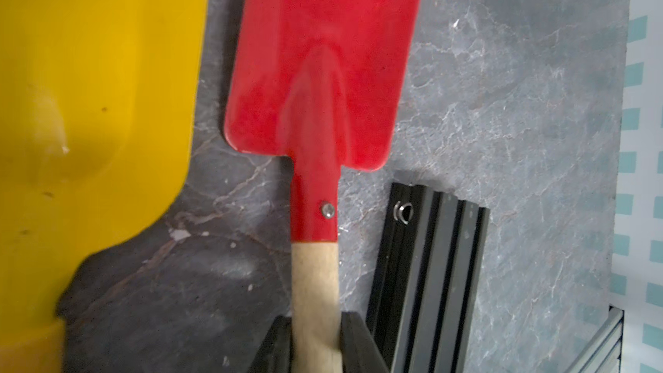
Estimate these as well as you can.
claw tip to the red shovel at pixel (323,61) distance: 0.093 metres.
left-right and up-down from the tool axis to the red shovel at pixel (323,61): Right: 0.004 metres; up: 0.083 metres.
